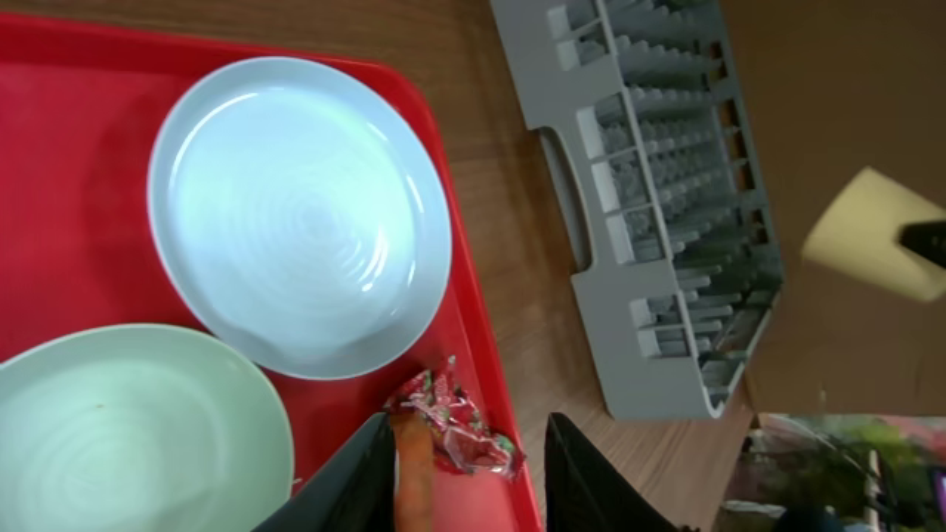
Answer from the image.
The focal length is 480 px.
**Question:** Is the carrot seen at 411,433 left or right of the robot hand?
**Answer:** left

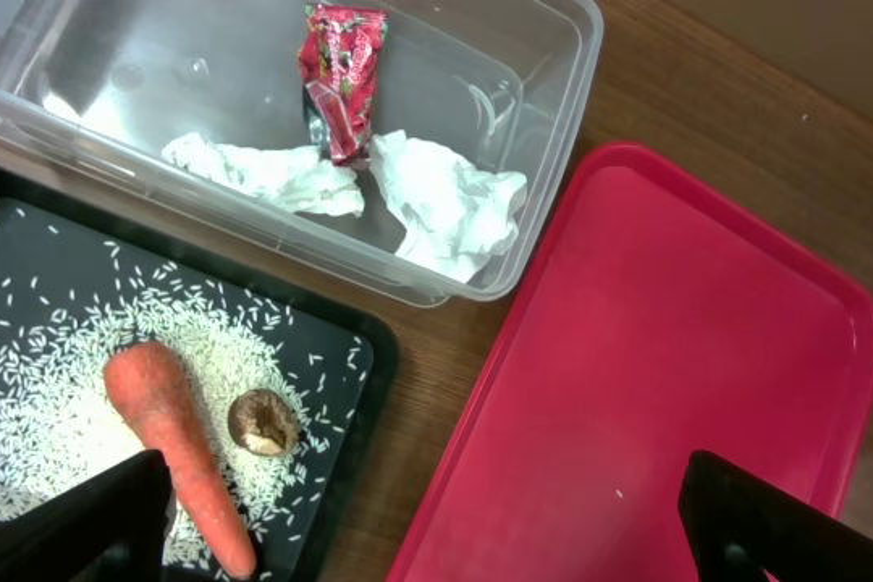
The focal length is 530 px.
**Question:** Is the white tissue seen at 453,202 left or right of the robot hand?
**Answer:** right

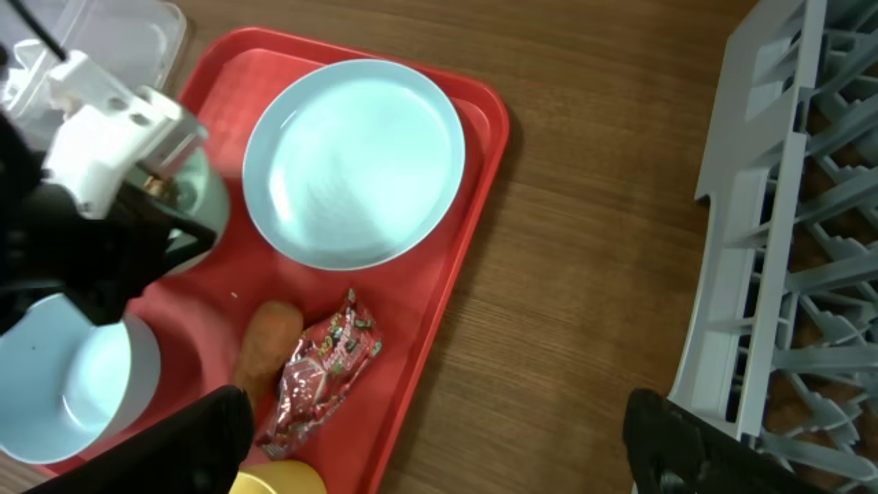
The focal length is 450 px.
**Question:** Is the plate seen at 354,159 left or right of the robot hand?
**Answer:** left

